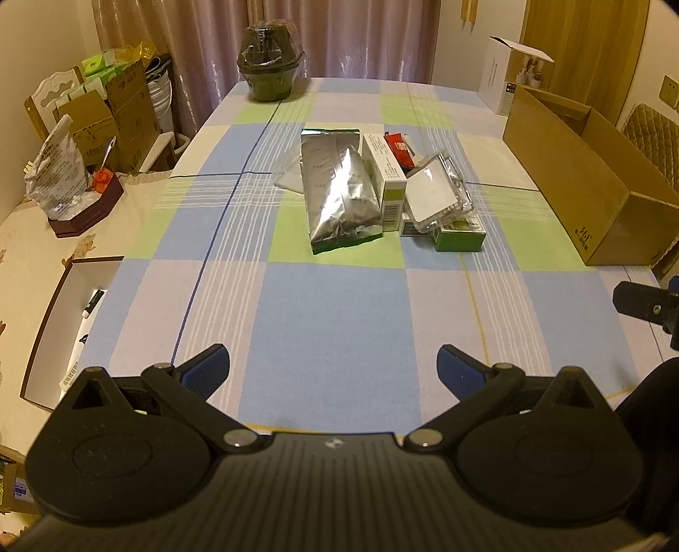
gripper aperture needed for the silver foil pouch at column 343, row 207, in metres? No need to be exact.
Around 0.08 m
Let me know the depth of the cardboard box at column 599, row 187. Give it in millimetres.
Around 288 mm
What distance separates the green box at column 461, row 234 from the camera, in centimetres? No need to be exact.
Around 33 cm
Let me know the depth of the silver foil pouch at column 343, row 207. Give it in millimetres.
Around 340 mm
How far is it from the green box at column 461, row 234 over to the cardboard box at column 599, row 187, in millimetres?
Around 216 mm
